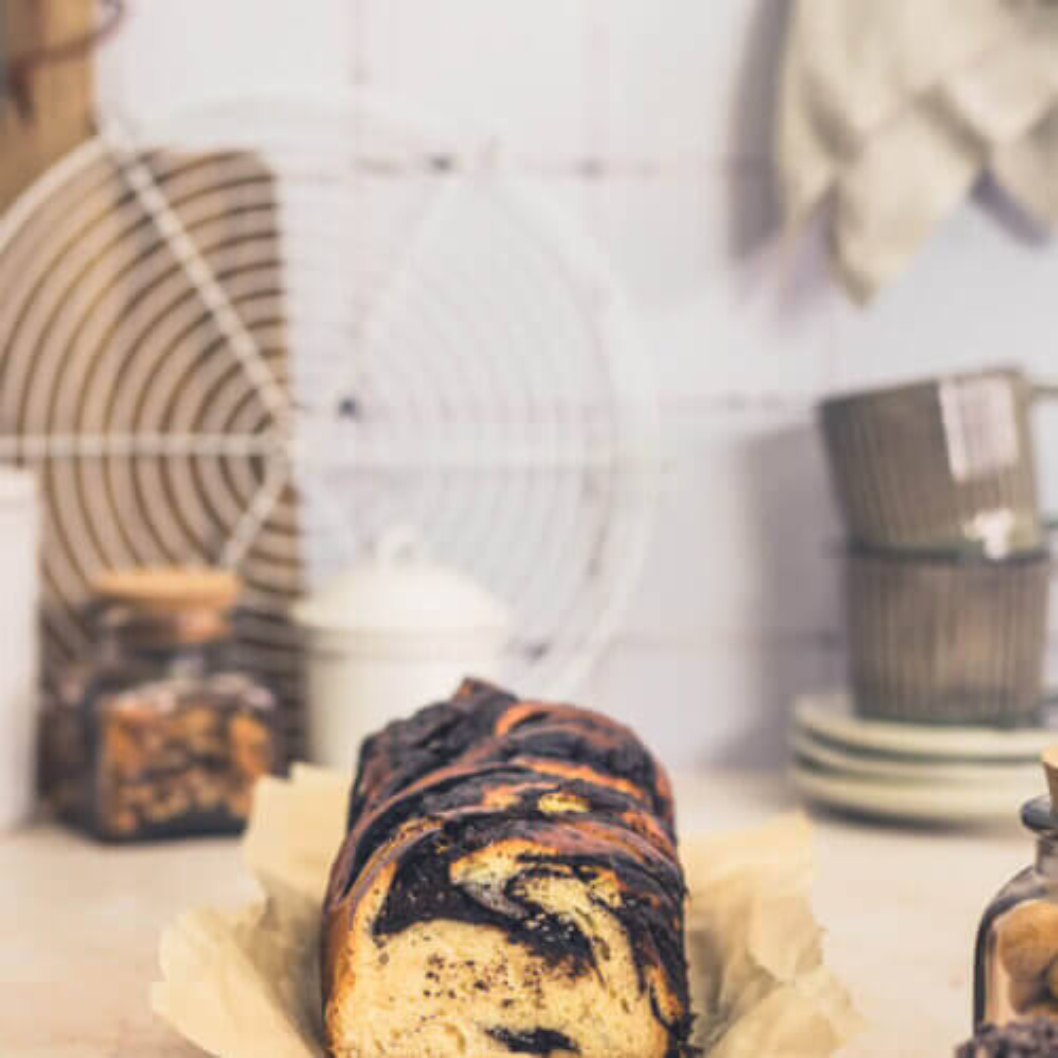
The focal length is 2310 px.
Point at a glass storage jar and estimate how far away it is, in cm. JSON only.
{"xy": [159, 714], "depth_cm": 98.5}
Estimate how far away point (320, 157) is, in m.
1.120
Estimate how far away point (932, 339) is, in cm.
114.4
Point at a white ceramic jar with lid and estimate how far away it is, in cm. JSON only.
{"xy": [392, 644], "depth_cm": 101.9}
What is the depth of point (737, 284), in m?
1.138
